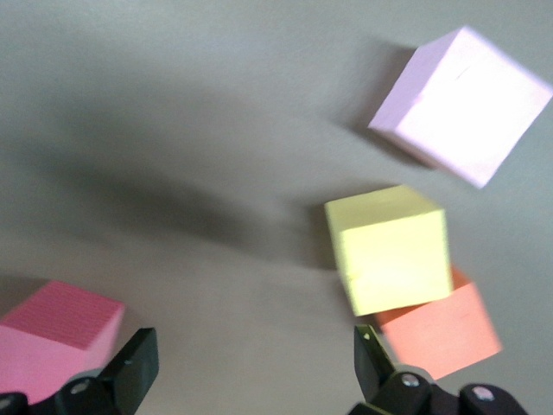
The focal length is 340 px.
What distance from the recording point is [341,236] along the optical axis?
19.7cm

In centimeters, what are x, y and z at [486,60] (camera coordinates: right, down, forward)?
(10.7, -7.6, 17.1)

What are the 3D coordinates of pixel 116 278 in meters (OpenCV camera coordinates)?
(-0.132, 0.057, 0.270)

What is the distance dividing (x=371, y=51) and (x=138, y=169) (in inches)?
7.21

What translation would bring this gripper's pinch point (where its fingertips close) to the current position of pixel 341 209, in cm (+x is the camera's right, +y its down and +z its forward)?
(5.4, -5.9, 6.7)

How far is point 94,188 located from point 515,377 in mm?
392

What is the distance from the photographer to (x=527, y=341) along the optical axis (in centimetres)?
28.8

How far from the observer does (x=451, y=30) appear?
219 mm

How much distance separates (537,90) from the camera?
0.17 m

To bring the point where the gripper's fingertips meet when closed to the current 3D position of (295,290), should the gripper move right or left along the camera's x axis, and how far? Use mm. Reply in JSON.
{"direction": "right", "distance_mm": 25}

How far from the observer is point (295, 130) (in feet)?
0.78

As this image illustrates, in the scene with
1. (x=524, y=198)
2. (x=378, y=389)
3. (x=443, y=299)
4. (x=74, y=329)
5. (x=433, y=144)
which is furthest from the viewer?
(x=524, y=198)

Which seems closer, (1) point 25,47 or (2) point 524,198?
(1) point 25,47

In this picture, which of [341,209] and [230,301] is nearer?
[341,209]

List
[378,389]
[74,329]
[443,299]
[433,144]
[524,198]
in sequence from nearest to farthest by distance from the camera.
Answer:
[378,389], [433,144], [443,299], [74,329], [524,198]

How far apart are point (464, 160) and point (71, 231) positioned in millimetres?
279

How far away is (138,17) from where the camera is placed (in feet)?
0.71

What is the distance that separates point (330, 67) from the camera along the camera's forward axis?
0.740 feet

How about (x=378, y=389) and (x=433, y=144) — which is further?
(x=433, y=144)

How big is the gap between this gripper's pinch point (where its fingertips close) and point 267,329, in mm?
127

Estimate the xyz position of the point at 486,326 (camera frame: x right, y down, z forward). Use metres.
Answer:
(0.136, 0.077, 0.217)

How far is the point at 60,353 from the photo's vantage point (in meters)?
0.22

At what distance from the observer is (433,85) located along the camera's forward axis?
17.4 centimetres

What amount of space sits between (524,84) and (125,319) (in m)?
0.32

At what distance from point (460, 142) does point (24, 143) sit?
0.29m

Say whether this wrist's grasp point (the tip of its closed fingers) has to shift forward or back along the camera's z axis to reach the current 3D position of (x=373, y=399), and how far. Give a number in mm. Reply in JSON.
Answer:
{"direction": "back", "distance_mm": 70}

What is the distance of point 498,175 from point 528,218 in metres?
0.04
